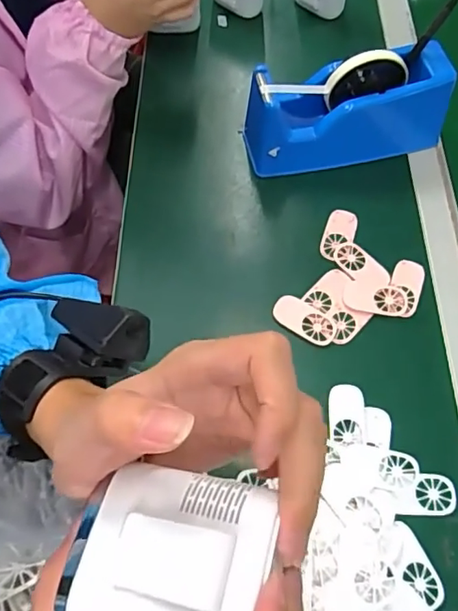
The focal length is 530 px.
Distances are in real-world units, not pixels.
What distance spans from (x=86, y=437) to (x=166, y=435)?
0.121 feet

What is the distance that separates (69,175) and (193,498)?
1.478 feet

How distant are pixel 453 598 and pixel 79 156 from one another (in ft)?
1.732

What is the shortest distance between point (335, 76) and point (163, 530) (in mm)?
416

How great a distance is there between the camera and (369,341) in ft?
1.536

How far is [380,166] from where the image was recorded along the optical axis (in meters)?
0.546

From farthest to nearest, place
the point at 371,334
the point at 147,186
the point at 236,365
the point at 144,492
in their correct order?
the point at 147,186
the point at 371,334
the point at 144,492
the point at 236,365

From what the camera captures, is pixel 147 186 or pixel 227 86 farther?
pixel 227 86

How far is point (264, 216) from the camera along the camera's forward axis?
53.1cm

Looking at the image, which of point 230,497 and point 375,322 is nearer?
point 230,497

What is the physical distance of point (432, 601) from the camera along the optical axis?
389mm

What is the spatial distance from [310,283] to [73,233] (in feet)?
1.305

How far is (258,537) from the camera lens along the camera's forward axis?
0.216 m

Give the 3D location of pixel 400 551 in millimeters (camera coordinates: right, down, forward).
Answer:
(126, 177, 400)

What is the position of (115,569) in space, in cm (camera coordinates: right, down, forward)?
(-4.3, 10.0, 22.1)

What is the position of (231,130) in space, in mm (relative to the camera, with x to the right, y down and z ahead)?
(3, -194, 567)

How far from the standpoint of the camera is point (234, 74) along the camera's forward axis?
623 mm

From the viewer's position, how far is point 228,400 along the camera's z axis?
238mm

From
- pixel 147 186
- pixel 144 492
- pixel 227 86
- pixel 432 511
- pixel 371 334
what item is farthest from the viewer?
pixel 227 86

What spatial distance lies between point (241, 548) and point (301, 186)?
400 mm

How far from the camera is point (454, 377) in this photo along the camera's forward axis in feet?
1.477

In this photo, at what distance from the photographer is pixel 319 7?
63.2cm

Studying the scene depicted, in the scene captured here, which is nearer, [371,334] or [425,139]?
[371,334]
